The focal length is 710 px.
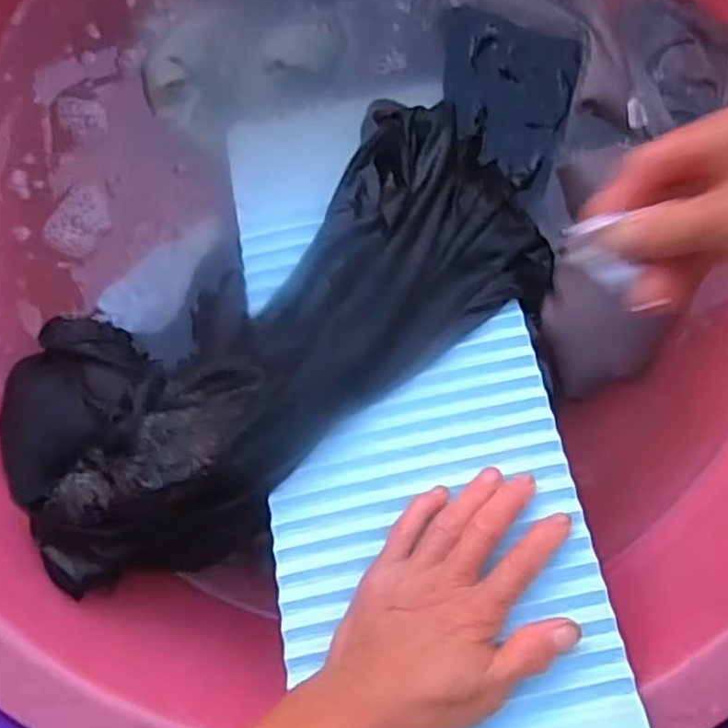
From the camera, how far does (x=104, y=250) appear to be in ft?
1.712

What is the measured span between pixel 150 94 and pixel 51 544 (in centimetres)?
31.5

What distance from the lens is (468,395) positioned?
17.65 inches

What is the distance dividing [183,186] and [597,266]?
0.325m

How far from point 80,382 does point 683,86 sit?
46.8cm

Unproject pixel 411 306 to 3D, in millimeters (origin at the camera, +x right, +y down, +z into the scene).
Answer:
(31, -37, 455)

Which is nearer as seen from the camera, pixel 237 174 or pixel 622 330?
pixel 622 330

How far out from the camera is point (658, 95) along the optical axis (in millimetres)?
482

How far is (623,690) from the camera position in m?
0.361

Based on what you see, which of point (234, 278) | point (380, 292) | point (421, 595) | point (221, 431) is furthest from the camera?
point (234, 278)

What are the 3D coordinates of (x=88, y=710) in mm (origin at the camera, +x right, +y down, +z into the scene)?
(-152, 193, 413)

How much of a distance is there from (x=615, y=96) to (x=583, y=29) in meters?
0.054

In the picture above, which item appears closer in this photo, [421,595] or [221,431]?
[421,595]

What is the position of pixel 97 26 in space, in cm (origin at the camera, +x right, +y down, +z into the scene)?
(-19.3, -24.5, 52.3)

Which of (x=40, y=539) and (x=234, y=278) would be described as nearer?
(x=40, y=539)

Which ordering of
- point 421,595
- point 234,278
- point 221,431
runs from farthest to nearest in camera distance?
1. point 234,278
2. point 221,431
3. point 421,595

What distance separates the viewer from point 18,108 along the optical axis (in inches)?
21.00

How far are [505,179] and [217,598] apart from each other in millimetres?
353

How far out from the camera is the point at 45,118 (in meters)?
0.526

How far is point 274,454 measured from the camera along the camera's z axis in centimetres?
43.6

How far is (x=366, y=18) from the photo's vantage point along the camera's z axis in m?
0.507

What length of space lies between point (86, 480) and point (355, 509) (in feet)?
0.519

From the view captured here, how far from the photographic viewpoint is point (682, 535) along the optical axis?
1.498ft
